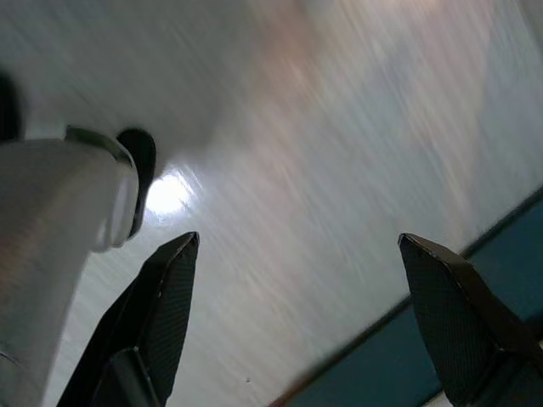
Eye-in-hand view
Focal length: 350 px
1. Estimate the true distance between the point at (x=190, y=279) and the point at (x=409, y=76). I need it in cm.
approx. 63.6 cm
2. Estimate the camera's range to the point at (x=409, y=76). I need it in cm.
approx. 61.7 cm
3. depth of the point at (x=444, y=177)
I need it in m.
approx. 0.697 m
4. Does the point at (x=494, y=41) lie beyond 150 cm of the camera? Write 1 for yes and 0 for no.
0
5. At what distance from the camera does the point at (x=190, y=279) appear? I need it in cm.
approx. 10.3 cm
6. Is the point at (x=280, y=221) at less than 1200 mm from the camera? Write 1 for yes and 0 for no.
1
